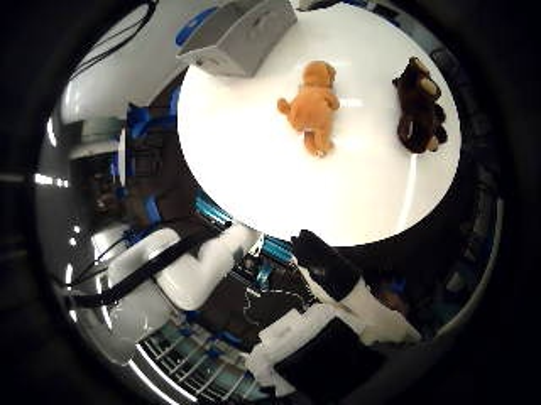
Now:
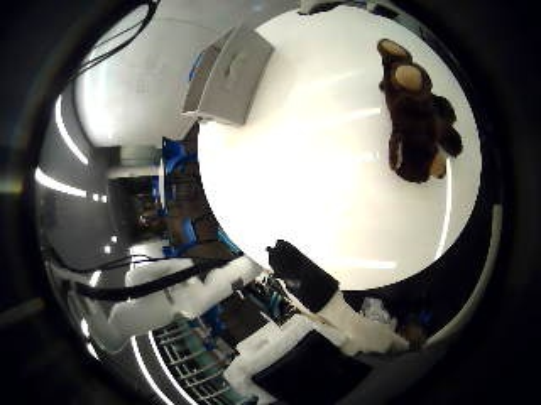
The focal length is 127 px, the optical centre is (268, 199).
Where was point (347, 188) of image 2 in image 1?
[362, 150]
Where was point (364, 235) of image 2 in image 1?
[373, 192]
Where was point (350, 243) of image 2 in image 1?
[362, 199]
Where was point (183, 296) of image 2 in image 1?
[178, 282]
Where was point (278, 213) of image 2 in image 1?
[289, 171]
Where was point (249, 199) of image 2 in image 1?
[251, 157]
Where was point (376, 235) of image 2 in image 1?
[382, 192]
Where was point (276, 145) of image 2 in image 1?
hidden
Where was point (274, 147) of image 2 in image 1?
hidden
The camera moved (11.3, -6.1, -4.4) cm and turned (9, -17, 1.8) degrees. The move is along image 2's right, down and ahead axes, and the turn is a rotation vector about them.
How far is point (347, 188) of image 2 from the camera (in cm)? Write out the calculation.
Same point in image 1: (362, 150)
Lens distortion: too large to triangulate
Depth by eye ≈ 21.5 cm
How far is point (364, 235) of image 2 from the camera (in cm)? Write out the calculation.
Same point in image 1: (373, 192)
Lens distortion: too large to triangulate
Depth by eye ≈ 19.9 cm
